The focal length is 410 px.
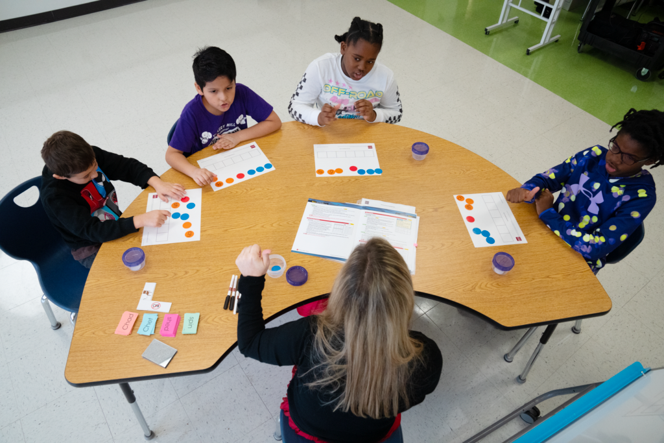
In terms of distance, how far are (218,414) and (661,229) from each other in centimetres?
278

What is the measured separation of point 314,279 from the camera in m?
1.41

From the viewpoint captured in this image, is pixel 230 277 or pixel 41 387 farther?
pixel 41 387

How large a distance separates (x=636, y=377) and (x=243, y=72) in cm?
343

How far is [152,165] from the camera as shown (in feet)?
9.04

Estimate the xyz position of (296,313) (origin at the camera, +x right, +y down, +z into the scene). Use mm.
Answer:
(-184, 481, 2139)

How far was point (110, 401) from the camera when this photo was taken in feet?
5.81

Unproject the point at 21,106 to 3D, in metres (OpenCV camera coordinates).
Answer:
(-2.40, -0.89, 3.17)

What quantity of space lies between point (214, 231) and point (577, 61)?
4043 mm

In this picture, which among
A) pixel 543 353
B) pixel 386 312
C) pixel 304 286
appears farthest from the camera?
pixel 543 353

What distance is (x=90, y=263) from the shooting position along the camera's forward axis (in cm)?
169

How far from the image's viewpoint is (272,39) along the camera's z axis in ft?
13.2

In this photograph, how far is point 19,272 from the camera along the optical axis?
2182 millimetres

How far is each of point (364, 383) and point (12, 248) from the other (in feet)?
4.67

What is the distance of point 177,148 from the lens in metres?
1.80

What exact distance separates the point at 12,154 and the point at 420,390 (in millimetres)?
3075

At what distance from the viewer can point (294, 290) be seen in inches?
54.2

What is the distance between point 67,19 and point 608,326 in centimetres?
537

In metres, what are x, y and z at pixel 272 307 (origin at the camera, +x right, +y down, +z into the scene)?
(-0.19, 0.28, 1.33)

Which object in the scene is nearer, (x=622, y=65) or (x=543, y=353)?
(x=543, y=353)

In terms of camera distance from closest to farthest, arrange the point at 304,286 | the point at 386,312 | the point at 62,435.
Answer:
the point at 386,312 < the point at 304,286 < the point at 62,435

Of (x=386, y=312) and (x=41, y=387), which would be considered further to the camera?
(x=41, y=387)

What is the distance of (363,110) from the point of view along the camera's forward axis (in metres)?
1.92
